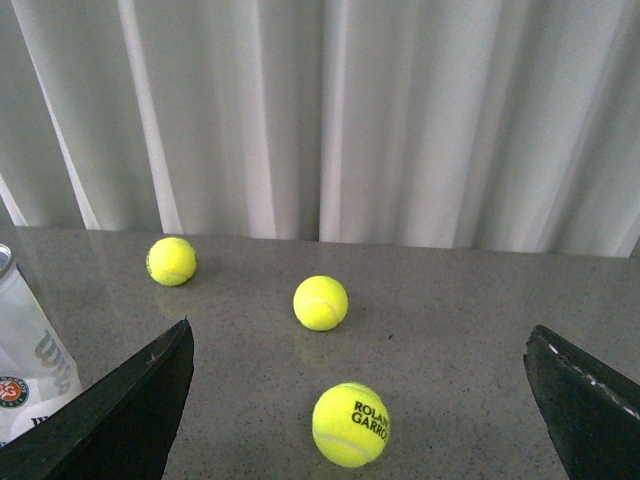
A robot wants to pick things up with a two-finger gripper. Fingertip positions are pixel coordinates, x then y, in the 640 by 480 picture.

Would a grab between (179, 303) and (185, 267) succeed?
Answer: No

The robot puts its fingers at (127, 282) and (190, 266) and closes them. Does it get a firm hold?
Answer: No

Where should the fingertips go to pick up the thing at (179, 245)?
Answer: [[145, 262], [200, 261]]

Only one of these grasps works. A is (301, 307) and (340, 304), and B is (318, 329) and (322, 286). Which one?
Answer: B

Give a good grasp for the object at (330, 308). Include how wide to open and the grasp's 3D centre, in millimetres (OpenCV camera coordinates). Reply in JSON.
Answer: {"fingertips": [[288, 305], [352, 306]], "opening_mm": 78, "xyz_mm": [0, 76, 492]}

